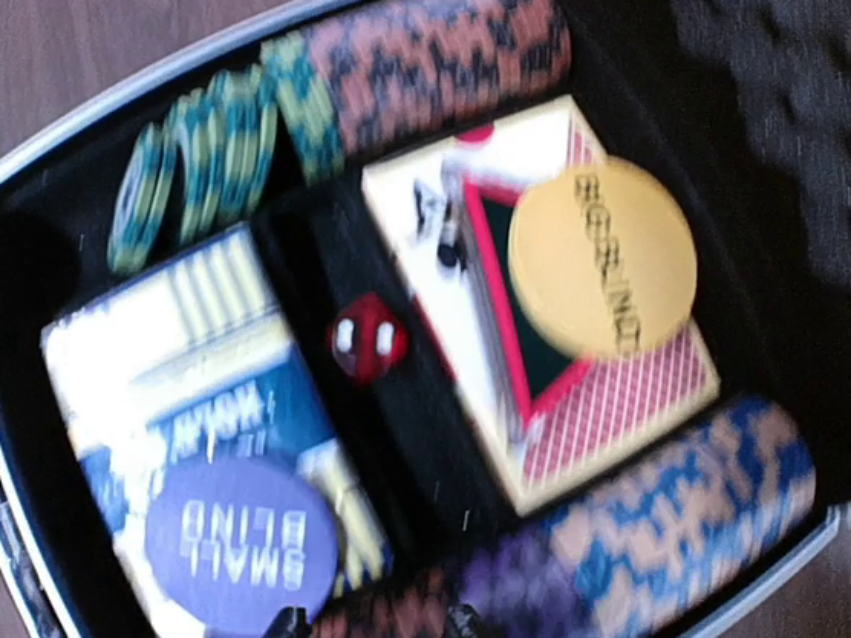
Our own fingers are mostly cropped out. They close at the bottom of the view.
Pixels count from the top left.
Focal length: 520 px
The approach-axis offset between the TCP and the yellow disc at pixel (600, 248) is 4.5 cm.
Aligning the fingers with the yellow disc at pixel (600, 248), as seen in the wrist camera, takes a vertical move of 6.5 cm up.
From the fingertips, the distance to the purple disc at pixel (241, 546) comes to 3.7 cm.
For alignment with the yellow disc at pixel (600, 248), the direction of travel is right.
